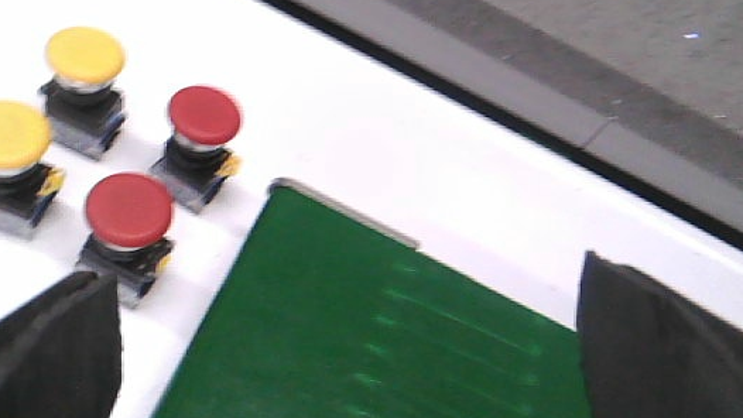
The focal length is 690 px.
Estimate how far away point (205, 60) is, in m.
0.47
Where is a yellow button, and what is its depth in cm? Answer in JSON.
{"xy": [3, 134], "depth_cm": 31.0}
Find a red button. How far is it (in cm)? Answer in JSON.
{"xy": [129, 205], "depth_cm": 30.8}
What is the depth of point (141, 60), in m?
0.45
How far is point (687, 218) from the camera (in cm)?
53.3
